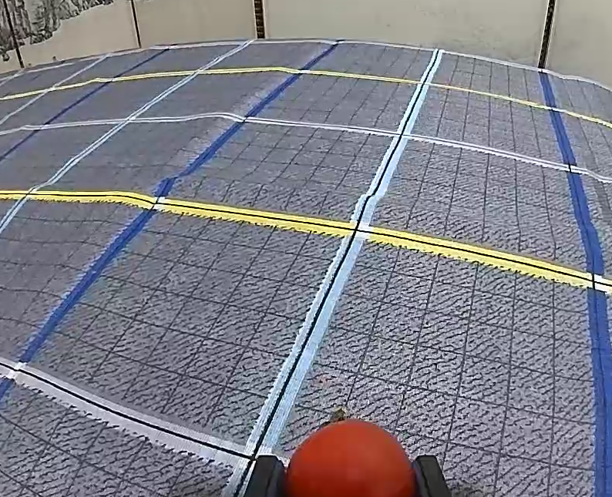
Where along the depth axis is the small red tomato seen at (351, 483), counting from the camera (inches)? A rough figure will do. 4 inches
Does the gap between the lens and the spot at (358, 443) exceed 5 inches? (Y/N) N
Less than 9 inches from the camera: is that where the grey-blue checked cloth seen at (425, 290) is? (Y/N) Y
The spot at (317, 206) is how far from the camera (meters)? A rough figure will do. 0.22 meters
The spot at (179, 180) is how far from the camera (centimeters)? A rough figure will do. 25 centimeters
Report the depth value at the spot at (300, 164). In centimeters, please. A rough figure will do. 26 centimeters
